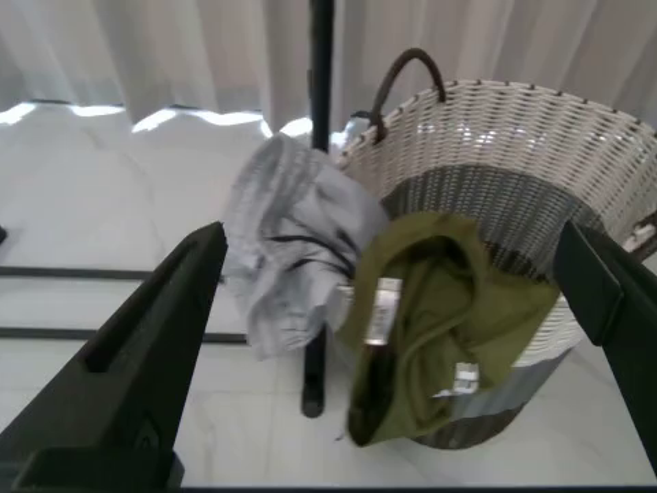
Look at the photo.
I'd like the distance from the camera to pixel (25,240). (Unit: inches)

39

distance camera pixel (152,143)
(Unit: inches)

49

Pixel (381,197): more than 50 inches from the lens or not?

No

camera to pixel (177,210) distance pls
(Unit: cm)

107

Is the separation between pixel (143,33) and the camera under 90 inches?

Yes

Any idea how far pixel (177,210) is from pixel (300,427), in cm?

60

